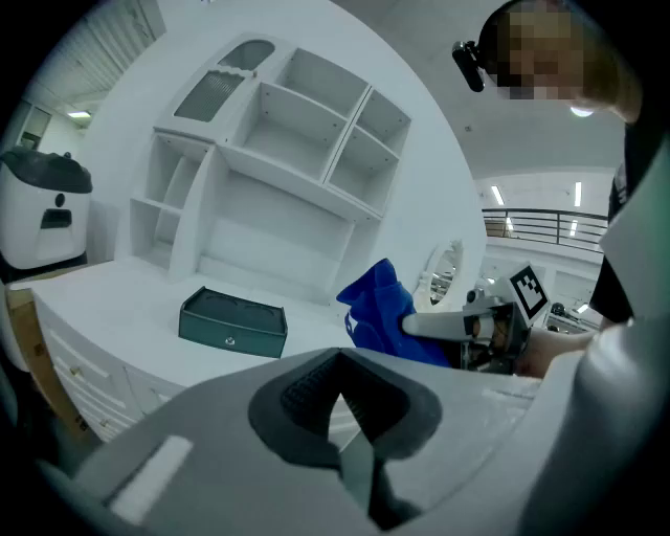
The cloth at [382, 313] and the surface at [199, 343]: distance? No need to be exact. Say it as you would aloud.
thirty-nine centimetres
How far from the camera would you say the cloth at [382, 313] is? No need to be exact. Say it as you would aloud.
seventeen centimetres
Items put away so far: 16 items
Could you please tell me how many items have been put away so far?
16 items
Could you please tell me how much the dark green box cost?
Sorry, the photo can't tell me that.
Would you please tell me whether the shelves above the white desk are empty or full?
The open shelves above the desk look empty.
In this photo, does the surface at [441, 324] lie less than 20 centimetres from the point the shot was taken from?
yes
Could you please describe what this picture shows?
A wide-angle view shows a white desk with shelves, a dark green box on top, and a person beside a gripper that is holding something blue.
